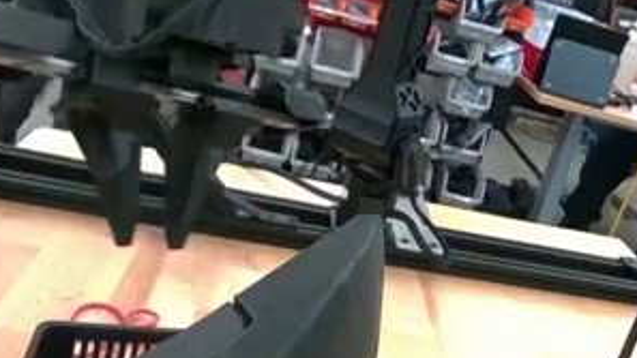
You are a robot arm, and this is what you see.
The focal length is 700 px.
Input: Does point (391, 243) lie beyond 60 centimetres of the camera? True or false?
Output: true
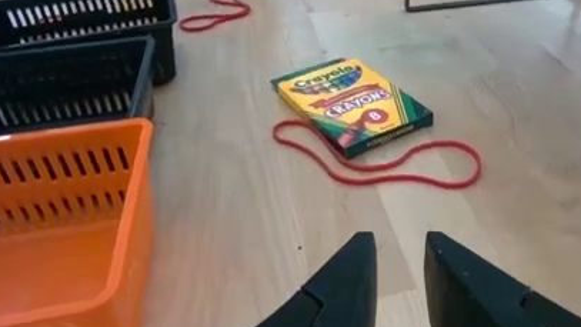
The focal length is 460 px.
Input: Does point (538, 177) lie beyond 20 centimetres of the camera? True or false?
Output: true
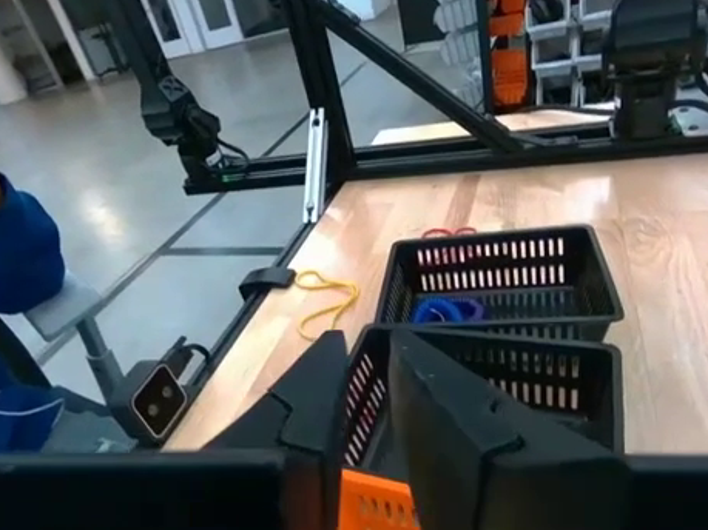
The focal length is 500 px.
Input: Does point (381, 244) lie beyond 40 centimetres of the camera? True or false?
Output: true
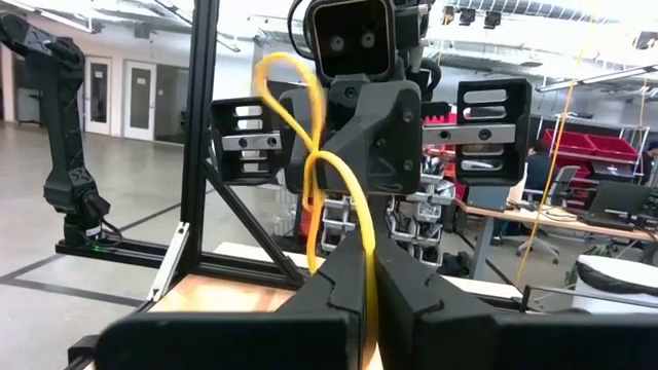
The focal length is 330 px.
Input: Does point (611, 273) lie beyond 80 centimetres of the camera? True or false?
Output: true
